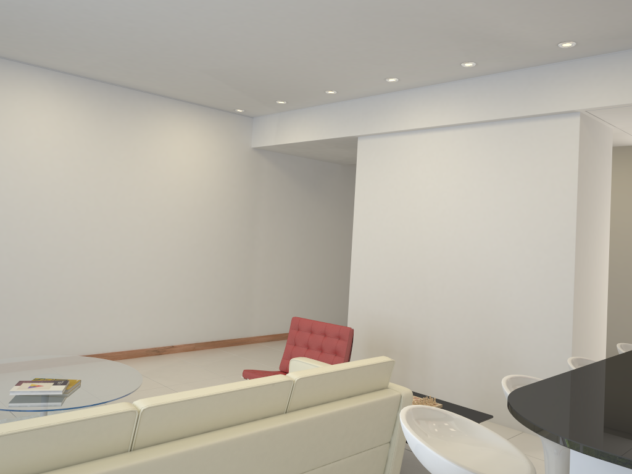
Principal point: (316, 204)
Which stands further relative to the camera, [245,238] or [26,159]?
[245,238]

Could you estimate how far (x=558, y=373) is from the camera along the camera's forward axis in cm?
456

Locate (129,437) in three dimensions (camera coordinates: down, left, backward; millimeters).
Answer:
(875, 700, -2056)

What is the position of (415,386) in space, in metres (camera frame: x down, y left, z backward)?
(1.85, -1.01, -5.55)

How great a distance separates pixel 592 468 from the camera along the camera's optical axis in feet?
4.83

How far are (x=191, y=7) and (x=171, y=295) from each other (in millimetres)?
3972

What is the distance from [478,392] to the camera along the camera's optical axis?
5059 mm

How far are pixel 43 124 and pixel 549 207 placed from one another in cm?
510

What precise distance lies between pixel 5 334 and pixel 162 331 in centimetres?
176

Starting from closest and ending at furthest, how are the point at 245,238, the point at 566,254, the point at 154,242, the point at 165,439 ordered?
the point at 165,439 < the point at 566,254 < the point at 154,242 < the point at 245,238

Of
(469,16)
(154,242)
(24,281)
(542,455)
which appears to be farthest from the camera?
(154,242)

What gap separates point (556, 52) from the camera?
4441 millimetres

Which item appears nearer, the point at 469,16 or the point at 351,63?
the point at 469,16

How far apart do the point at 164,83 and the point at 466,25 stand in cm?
353

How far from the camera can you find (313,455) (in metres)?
2.67

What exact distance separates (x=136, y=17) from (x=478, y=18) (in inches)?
101

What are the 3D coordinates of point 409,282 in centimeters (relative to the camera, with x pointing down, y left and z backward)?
(82, -98, -571)

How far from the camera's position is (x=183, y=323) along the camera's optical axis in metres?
6.98

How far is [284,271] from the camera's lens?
816 centimetres

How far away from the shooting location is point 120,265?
6.39 m

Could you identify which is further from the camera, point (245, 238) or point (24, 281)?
point (245, 238)

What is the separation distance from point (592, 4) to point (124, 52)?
3.92 meters

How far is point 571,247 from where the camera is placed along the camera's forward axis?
15.0ft
